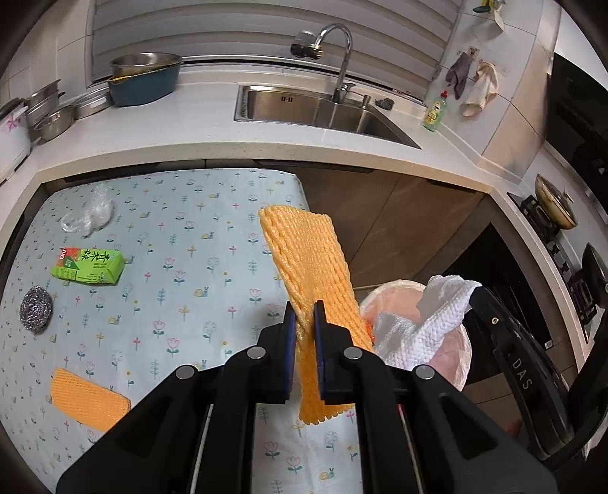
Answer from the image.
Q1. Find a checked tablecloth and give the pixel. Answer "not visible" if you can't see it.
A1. not visible

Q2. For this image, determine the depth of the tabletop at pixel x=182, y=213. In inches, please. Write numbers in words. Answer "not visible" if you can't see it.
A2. fourteen inches

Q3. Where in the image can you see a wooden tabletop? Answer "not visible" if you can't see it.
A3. not visible

